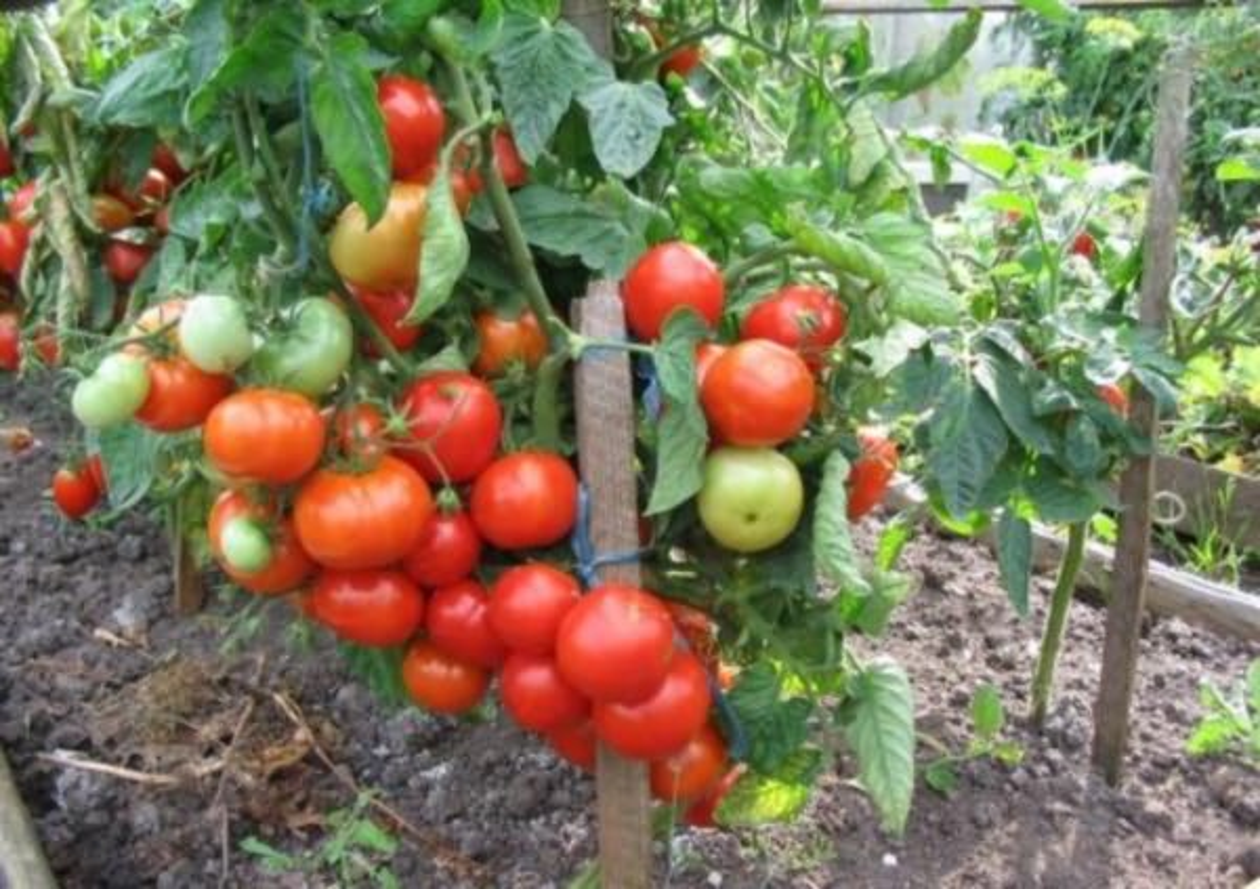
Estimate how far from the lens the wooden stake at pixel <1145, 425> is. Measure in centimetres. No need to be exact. 142 cm.
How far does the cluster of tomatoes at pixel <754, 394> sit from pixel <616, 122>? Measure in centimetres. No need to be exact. 17 cm.
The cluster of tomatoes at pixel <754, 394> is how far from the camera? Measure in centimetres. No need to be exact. 103 cm.
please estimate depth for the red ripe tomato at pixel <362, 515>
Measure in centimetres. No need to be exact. 101 cm.
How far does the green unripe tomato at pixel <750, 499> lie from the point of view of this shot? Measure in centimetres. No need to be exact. 105 cm.
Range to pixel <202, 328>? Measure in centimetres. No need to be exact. 98 cm.
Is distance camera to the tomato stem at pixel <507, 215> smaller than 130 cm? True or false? True.
